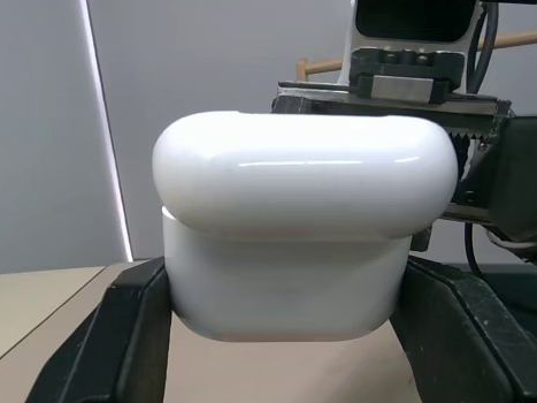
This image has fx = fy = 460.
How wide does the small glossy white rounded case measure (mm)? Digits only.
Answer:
46
